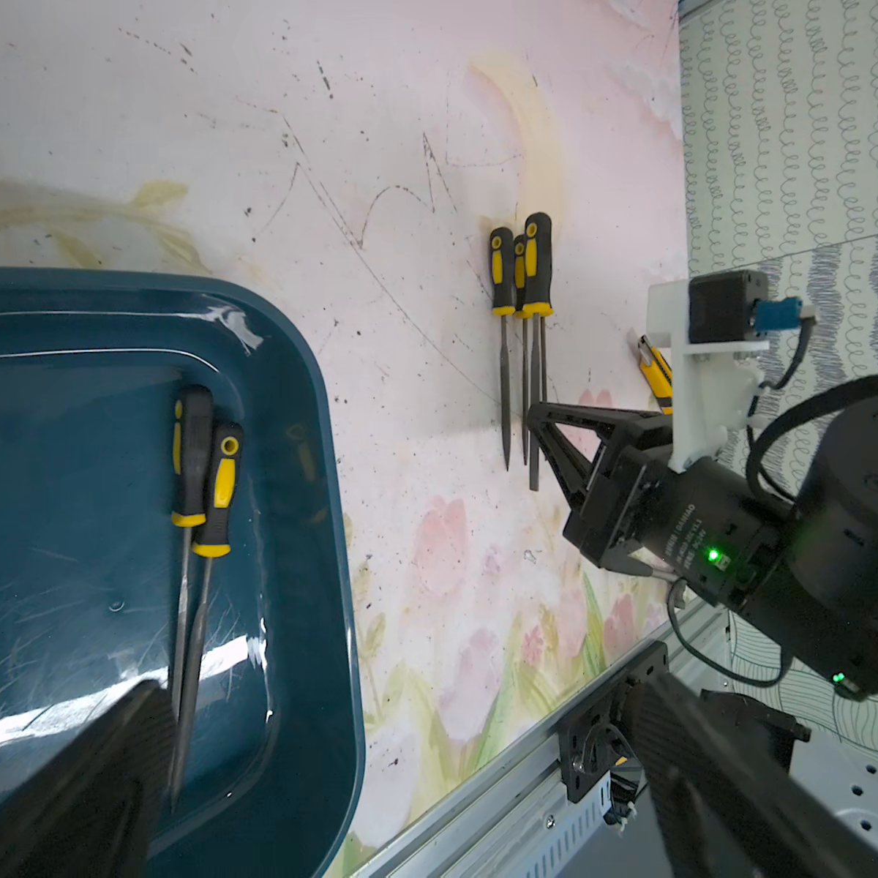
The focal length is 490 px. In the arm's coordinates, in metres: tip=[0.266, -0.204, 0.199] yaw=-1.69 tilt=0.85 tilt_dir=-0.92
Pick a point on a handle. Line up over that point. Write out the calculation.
Handle: at (214, 543)
Going straight down, the gripper lands at: (167, 566)
Offset right in the picture ≈ 0.018 m
Offset up in the picture ≈ 0.010 m
Picture right, in the arm's axes = (cos(yaw), sin(yaw)) = (cos(-1.69), sin(-1.69)) = (-0.119, -0.993)
Picture up, in the arm's axes = (-sin(yaw), cos(yaw)) = (0.993, -0.119)
Move = offset right * picture right + offset up * picture up = 0.018 * (-0.119, -0.993) + 0.010 * (0.993, -0.119) = (0.008, -0.019) m
Goal = tip + move = (0.266, -0.204) + (0.008, -0.019) = (0.274, -0.223) m
Distance to move = sqrt(0.008^2 + (-0.019)^2) = 0.021 m
Lined up before moving (within 0.02 m)? 0.021 >= 0.02, so no
